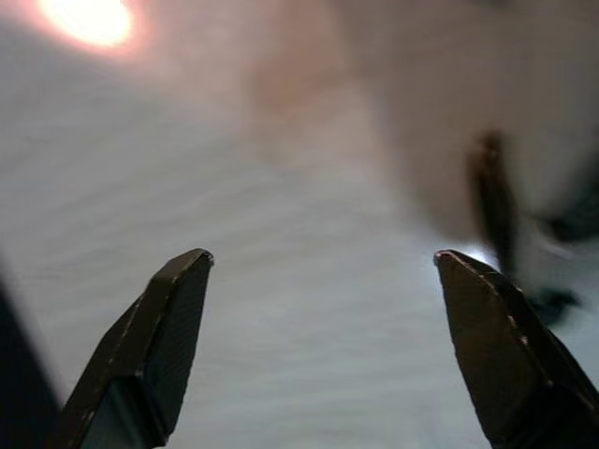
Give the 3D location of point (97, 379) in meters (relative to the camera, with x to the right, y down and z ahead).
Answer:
(-0.035, 0.027, 0.066)

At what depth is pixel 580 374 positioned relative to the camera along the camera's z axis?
6.7 centimetres

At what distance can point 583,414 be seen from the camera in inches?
2.45

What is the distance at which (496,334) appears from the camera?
8.0 centimetres

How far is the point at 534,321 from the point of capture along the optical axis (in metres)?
0.07

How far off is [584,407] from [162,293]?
0.261ft

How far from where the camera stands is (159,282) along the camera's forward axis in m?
0.09

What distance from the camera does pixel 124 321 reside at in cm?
7.7

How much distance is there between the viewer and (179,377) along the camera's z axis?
82 mm

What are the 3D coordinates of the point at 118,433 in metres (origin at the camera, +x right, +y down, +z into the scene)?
(-0.032, 0.036, 0.067)

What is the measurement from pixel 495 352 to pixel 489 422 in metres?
0.01

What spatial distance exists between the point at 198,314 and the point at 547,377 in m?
0.08

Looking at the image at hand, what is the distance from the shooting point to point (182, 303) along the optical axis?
0.281ft

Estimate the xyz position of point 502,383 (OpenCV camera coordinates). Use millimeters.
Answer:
(41, 32, 78)

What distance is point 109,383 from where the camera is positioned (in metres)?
0.07

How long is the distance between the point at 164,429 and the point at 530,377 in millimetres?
71

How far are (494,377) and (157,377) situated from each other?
68mm
